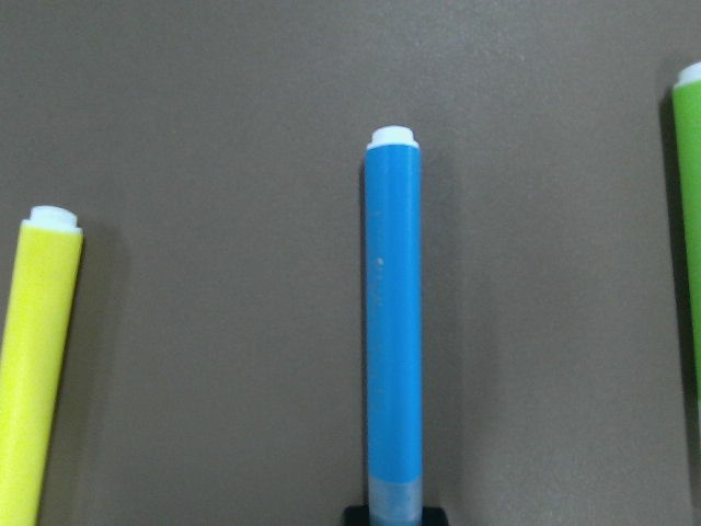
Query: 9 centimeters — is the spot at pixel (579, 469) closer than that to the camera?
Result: no
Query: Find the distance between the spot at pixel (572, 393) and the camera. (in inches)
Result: approx. 5.9 inches
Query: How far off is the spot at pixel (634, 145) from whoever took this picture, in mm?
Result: approx. 151 millimeters
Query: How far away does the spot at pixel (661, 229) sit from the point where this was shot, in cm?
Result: approx. 15.1 centimeters
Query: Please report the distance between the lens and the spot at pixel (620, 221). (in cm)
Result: approx. 15.1 centimeters
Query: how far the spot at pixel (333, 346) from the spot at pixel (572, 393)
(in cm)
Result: approx. 7.3 centimeters
